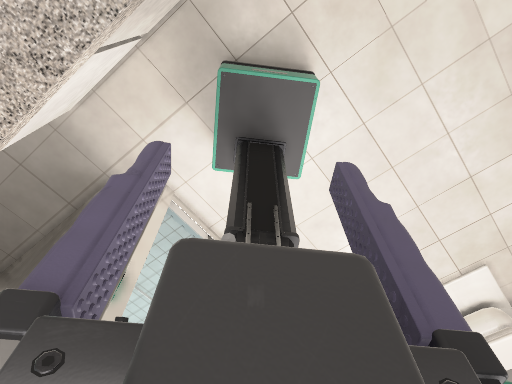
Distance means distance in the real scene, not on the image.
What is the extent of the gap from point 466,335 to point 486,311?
2.548 meters

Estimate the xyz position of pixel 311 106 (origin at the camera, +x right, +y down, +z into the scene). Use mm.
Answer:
(220, -339, 1325)

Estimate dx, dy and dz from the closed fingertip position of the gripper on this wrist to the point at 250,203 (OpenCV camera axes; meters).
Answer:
(-0.014, 0.046, 0.792)

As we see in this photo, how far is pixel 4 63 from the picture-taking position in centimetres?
66.4

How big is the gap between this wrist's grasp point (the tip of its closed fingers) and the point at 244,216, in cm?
74.1

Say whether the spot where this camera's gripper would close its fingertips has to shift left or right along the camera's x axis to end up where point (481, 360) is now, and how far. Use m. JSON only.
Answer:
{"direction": "right", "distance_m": 0.051}

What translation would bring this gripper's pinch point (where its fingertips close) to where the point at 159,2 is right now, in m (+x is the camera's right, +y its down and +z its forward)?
(-0.295, -0.570, 0.860)

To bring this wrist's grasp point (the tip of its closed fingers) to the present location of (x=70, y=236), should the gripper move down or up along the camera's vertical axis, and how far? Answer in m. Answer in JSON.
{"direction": "down", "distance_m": 0.025}

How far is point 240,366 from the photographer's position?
3.4 centimetres

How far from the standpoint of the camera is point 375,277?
0.157 ft

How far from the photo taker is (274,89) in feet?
4.242

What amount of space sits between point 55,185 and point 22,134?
734mm

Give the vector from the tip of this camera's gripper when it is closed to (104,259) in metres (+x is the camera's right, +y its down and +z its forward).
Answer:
(-0.040, 0.031, -0.077)

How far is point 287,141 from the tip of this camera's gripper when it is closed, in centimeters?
125.4

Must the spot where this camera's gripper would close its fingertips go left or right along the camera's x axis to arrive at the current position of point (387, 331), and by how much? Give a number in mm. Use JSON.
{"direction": "right", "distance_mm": 17}

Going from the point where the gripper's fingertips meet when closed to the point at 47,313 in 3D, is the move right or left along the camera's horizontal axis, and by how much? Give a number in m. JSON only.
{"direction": "left", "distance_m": 0.042}

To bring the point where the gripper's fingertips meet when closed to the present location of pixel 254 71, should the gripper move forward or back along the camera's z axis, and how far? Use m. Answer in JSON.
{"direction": "forward", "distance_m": 1.096}

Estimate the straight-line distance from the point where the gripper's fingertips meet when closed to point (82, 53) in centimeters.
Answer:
64.7

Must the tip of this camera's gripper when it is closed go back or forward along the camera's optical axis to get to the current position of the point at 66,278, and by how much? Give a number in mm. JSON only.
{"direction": "back", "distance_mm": 88}

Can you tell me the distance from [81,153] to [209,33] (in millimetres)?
881
